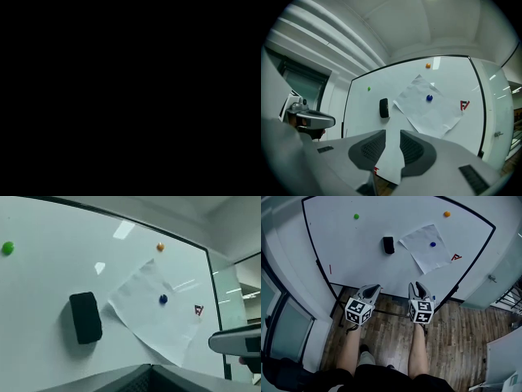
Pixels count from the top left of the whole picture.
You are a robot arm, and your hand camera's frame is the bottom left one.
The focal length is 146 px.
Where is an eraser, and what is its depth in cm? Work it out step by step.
Position in the image: (85, 318)
Edge pixels: (73, 320), (99, 315)
Size in pixels = sqrt((99 - 73)**2 + (320 - 315)**2) = 26 px
Real size ~ 5.7 cm
Distance from the camera = focal length * real size / size in pixels = 146 * 5.7 / 26 = 32.0 cm
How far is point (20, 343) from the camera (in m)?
0.241
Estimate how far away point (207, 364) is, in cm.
52.4
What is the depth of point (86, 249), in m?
0.374
